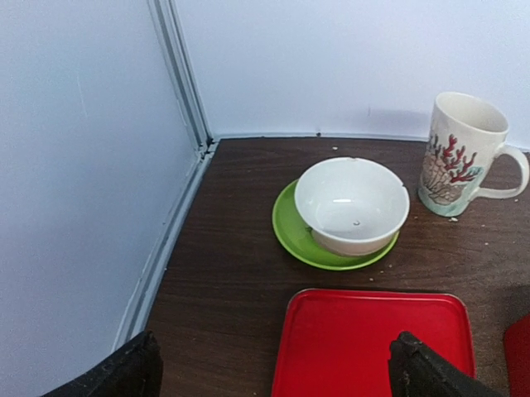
In the unaltered camera image, is the mug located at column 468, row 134 to the right or left of the gripper? Answer in JSON.
Answer:
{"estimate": "right"}
Would the mug mostly fit inside a crop of the image's left half? Answer in JSON.
Answer:
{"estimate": "no"}
Suppose the image is mirrored across its horizontal midline. Is the white bowl located at column 352, row 200 then left or right of centre? Answer in JSON.
Answer:
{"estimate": "right"}
